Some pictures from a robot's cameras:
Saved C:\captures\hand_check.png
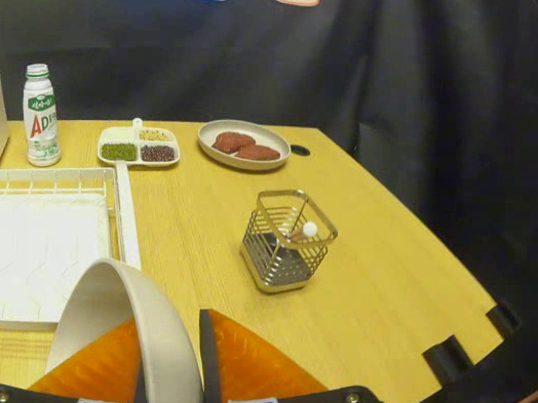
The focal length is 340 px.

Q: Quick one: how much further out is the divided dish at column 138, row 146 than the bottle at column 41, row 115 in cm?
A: about 18.5cm
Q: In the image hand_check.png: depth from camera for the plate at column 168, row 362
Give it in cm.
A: about 9.2cm
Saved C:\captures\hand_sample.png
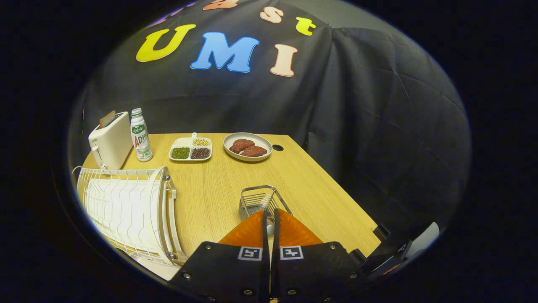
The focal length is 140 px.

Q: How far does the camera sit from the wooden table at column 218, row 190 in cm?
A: about 32.8cm
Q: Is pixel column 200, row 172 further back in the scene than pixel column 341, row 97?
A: nope
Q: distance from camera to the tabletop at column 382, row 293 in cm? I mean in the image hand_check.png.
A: about 42.1cm
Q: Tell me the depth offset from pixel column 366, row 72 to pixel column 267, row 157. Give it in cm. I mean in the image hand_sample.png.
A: about -9.2cm
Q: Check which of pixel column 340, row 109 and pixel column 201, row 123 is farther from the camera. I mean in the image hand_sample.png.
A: pixel column 340, row 109
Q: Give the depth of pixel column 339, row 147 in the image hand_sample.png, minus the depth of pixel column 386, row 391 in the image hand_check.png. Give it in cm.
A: 58.8cm
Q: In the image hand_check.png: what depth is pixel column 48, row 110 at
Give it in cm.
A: about 42.8cm
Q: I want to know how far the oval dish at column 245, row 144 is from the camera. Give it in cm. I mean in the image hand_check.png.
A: about 69.2cm
